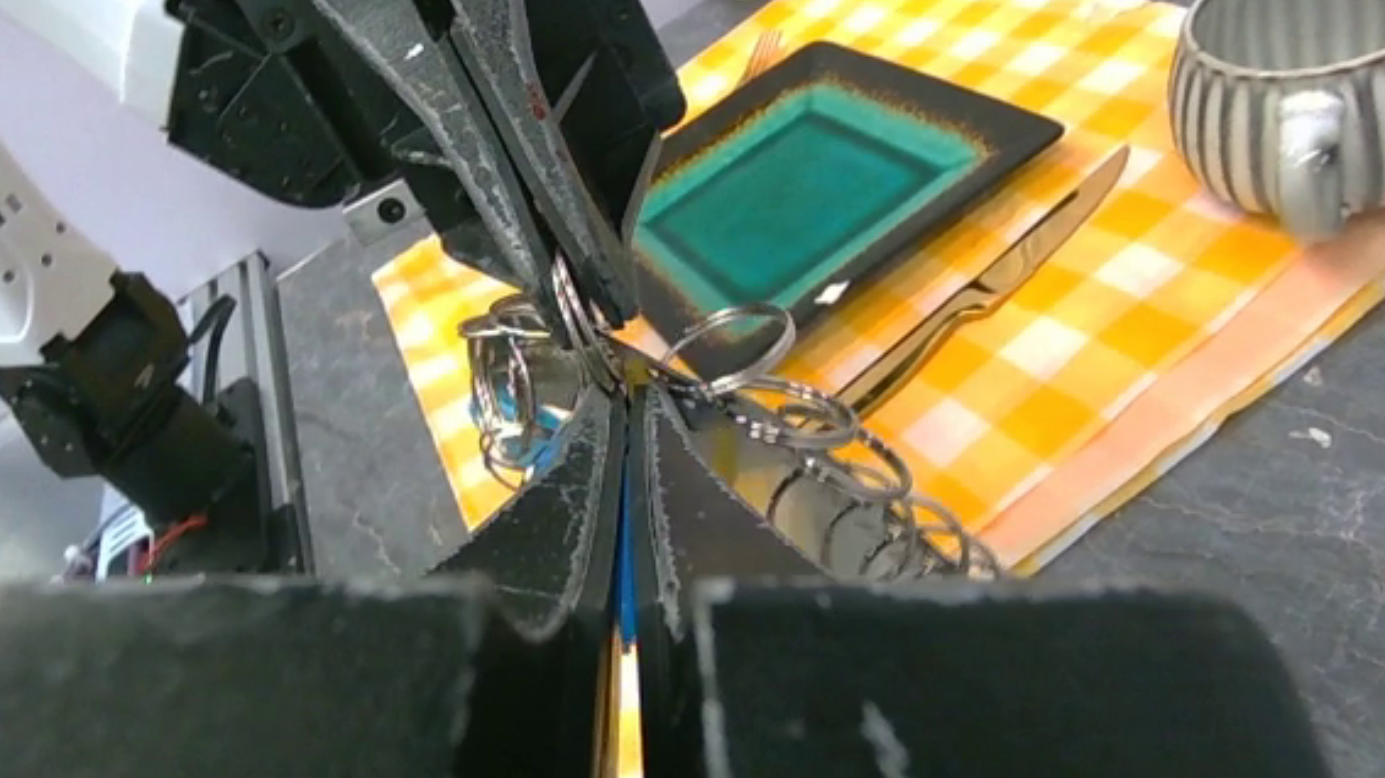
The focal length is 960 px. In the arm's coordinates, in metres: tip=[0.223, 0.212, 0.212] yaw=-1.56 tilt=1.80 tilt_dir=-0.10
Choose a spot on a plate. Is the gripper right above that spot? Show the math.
Plate: pixel (835, 160)
Spot straight below the gripper: (631, 407)
Error right in the image ≈ 0.042 m
Error up in the image ≈ 0.348 m
Image right, in the arm's axes = (cos(yaw), sin(yaw)) = (cos(-1.56), sin(-1.56)) = (0.011, -1.000)
Image up, in the arm's axes = (-sin(yaw), cos(yaw)) = (1.000, 0.011)
Move = error right × image right + error up × image up = 0.042 × (0.011, -1.000) + 0.348 × (1.000, 0.011) = (0.348, -0.038) m
Goal = tip + move = (0.223, 0.212) + (0.348, -0.038) = (0.571, 0.174) m
Length of the move = √(0.348² + (-0.038)²) = 0.350 m
Lined up (within 0.02 m)? 0.350 ≥ 0.02, so no
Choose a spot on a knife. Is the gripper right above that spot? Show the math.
Knife: pixel (1036, 245)
Spot straight below the gripper: (631, 407)
Error right in the image ≈ 0.110 m
Error up in the image ≈ 0.235 m
Image right, in the arm's axes = (cos(yaw), sin(yaw)) = (cos(-1.56), sin(-1.56)) = (0.011, -1.000)
Image up, in the arm's axes = (-sin(yaw), cos(yaw)) = (1.000, 0.011)
Move = error right × image right + error up × image up = 0.110 × (0.011, -1.000) + 0.235 × (1.000, 0.011) = (0.236, -0.107) m
Goal = tip + move = (0.223, 0.212) + (0.236, -0.107) = (0.459, 0.105) m
Length of the move = √(0.236² + (-0.107)²) = 0.259 m
Lined up (within 0.02 m)? 0.259 ≥ 0.02, so no
